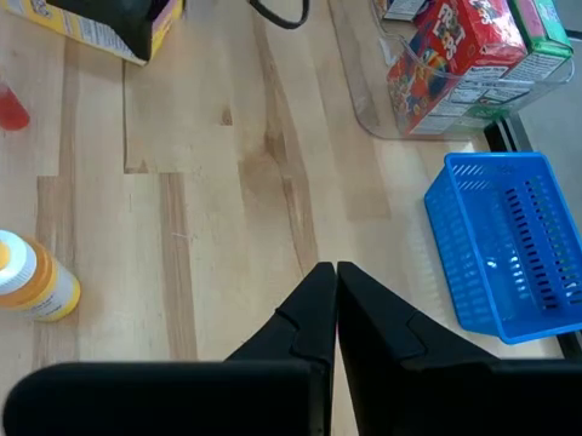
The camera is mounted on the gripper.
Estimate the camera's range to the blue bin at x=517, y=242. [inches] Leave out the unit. 14.5
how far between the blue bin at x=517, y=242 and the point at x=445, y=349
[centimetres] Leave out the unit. 36.4
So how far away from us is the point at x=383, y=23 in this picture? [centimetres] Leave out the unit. 44.5
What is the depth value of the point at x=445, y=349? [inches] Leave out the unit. 2.4
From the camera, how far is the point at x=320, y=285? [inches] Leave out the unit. 3.5
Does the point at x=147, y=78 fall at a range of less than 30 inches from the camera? Yep.
